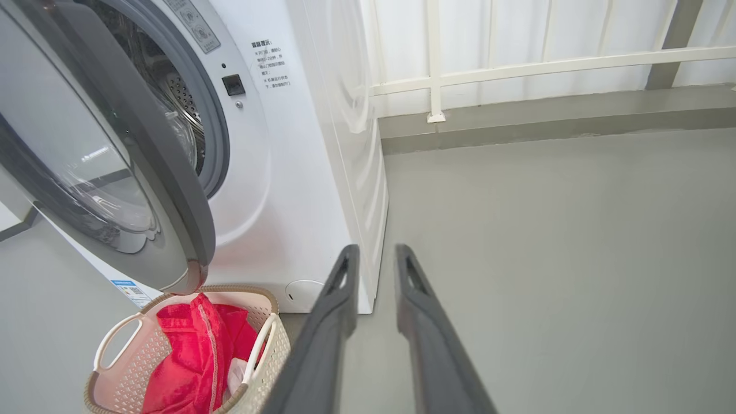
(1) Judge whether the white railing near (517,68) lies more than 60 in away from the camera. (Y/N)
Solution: N
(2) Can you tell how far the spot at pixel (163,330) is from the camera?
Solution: 21.0 in
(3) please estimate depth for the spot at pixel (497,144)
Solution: 42.3 in
